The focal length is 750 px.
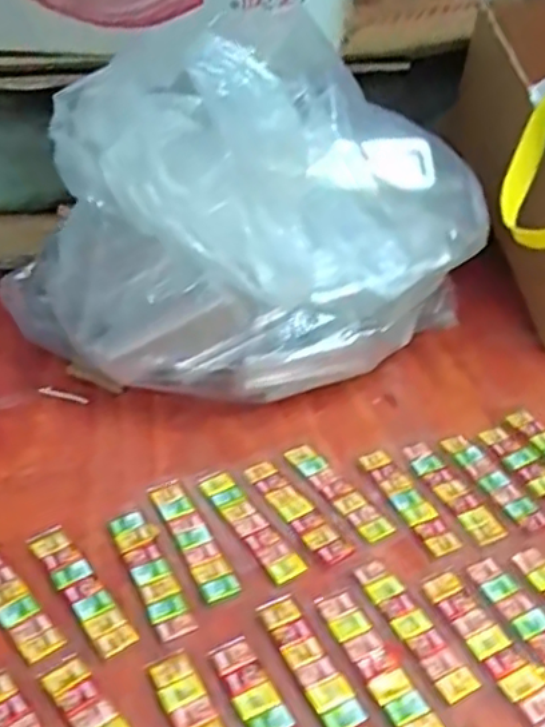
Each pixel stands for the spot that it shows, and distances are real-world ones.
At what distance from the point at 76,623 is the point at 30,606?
37 millimetres

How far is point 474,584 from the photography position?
0.529 m

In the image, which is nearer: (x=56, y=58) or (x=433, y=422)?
(x=433, y=422)

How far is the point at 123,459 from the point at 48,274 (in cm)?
20.2

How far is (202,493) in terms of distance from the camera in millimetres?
600

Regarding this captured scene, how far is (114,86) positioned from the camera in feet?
1.961

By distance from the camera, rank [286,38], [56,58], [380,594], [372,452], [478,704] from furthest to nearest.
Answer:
1. [56,58]
2. [286,38]
3. [372,452]
4. [380,594]
5. [478,704]

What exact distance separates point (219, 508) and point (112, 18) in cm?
53.9

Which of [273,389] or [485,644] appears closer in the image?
[485,644]

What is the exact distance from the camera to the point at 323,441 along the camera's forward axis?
0.674 meters

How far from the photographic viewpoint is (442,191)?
0.730 metres

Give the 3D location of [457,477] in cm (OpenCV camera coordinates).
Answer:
(15.7, 9.7, 62.0)

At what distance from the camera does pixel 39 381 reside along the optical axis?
0.724 m

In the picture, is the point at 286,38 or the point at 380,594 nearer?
the point at 380,594

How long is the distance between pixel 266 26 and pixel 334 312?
280mm

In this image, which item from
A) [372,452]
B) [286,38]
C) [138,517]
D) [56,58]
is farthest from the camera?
[56,58]

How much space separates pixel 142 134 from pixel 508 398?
40.6 cm

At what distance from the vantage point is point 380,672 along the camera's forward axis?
0.471m

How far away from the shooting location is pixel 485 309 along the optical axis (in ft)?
2.660

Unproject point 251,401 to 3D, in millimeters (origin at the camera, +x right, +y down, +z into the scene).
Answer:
(-18, 36, 688)

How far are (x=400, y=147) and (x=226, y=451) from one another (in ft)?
1.075

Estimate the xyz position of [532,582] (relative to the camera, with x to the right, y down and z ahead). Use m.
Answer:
(0.192, 0.161, 0.533)

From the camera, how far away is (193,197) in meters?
0.588
